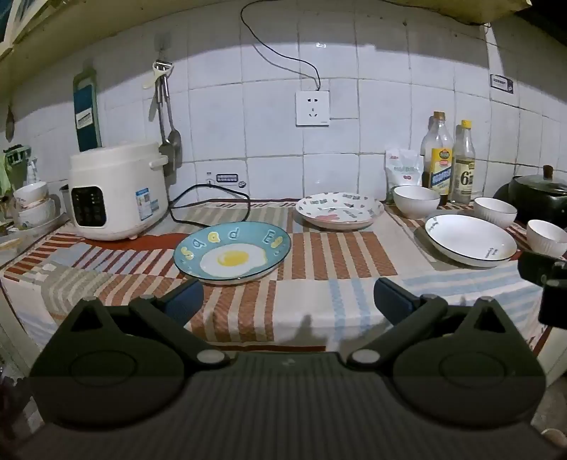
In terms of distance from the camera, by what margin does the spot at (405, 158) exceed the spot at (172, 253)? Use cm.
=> 19.6 centimetres
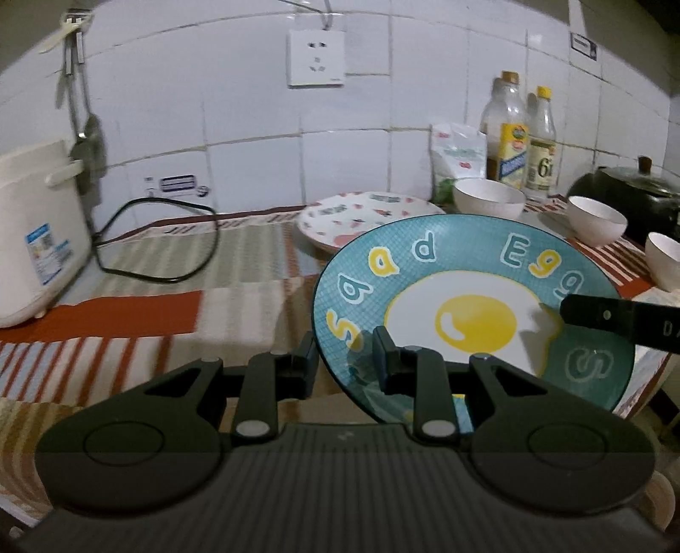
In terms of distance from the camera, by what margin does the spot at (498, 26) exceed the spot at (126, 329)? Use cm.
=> 15.7 centimetres
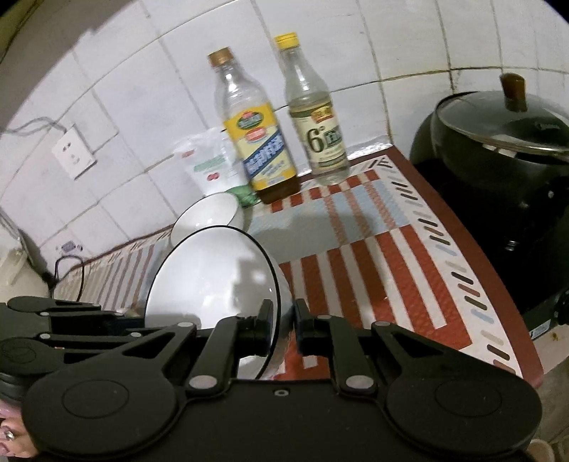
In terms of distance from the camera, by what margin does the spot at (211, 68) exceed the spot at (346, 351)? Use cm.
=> 26.4 centimetres
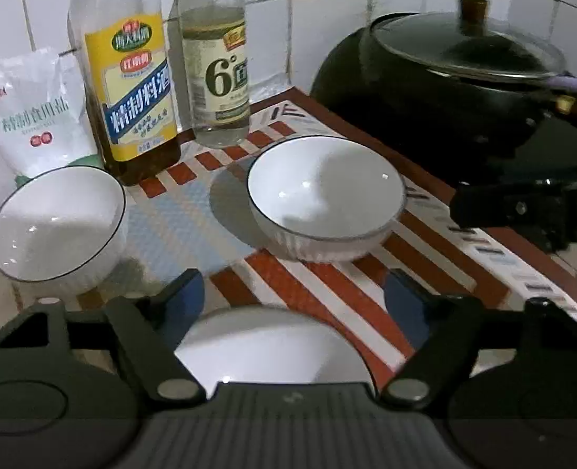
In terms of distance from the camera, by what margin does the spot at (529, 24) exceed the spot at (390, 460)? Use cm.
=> 73.7 centimetres
